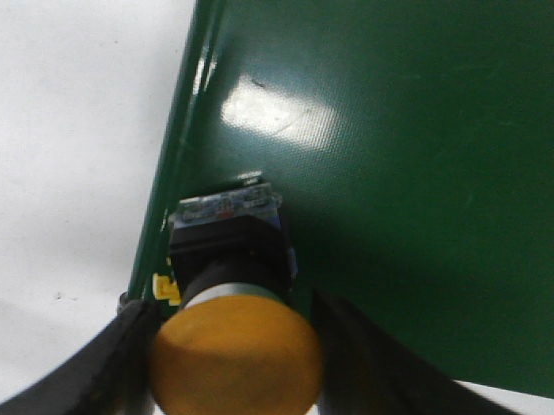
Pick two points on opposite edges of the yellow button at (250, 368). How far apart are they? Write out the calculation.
Physical size ≈ 3.7 cm
Opposite edges: (149, 368), (322, 368)
Size in the image = 322 − 149 = 173 px
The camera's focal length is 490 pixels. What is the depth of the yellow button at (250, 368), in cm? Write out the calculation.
Depth = focal length × physical size / size in the image = 490 × 3.7 / 173 = 10.5 cm
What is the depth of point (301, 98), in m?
0.167
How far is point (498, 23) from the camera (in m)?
0.166
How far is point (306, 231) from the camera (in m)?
0.180
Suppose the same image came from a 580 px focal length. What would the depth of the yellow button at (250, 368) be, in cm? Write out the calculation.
Depth = focal length × physical size / size in the image = 580 × 3.7 / 173 = 12.4 cm
